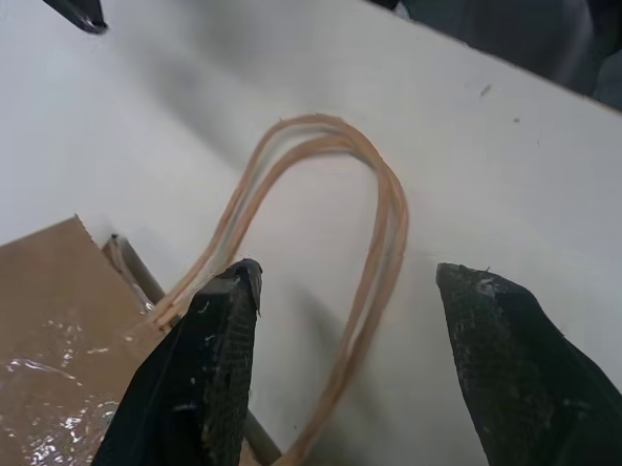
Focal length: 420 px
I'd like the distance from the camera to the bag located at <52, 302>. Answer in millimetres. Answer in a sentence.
The bag located at <52, 302> lies at roughly 150 millimetres from the camera.

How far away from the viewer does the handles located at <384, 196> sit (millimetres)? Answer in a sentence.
From where the picture was taken, the handles located at <384, 196> is about 130 millimetres away.

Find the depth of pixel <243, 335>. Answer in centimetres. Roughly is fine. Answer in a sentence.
The range from the camera to pixel <243, 335> is 8 centimetres.

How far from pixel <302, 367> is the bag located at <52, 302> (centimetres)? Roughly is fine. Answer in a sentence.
The distance of the bag located at <52, 302> from pixel <302, 367> is about 10 centimetres.

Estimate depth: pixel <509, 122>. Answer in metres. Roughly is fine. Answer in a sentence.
Seen from the camera, pixel <509, 122> lies at a depth of 0.12 metres.

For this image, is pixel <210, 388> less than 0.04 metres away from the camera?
No

